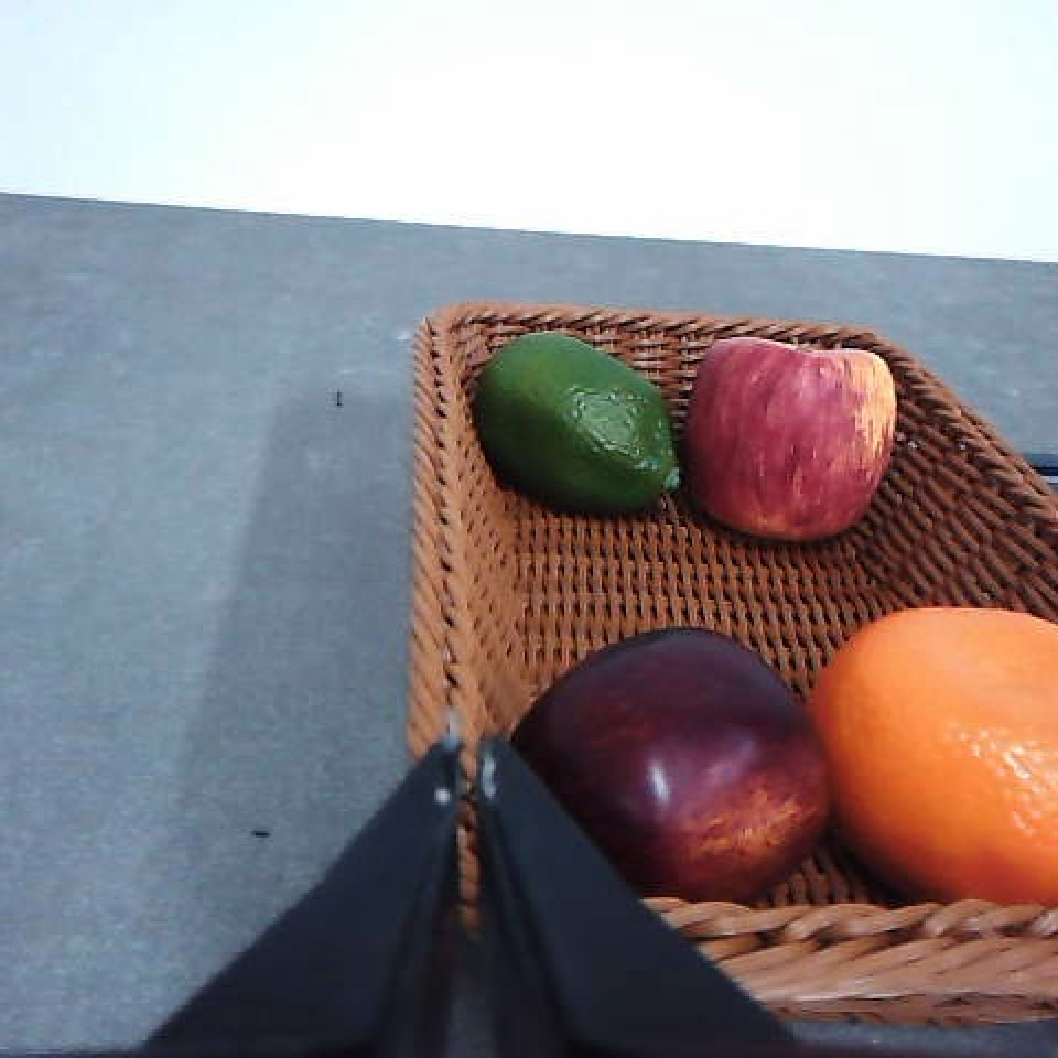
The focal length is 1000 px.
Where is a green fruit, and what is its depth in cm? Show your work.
Position in the image: (574, 428)
Edges: (576, 340), (576, 510)
Apparent size = 510 − 340 = 170 px
Real size ≈ 6.2 cm
Distance = focal length × real size ÷ apparent size = 1000 × 6.2 ÷ 170 = 36.5 cm
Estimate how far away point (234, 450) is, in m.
0.421
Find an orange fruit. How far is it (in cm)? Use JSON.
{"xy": [986, 739], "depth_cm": 20.9}
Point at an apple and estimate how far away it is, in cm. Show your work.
Position in the image: (790, 424)
Edges: (686, 429), (890, 452)
Apparent size = √((890 − 686)² + (452 − 429)²) = 205 px
Real size ≈ 6.8 cm
Distance = focal length × real size ÷ apparent size = 1000 × 6.8 ÷ 205 = 33.2 cm
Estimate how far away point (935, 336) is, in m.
0.599
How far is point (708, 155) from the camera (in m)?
0.694
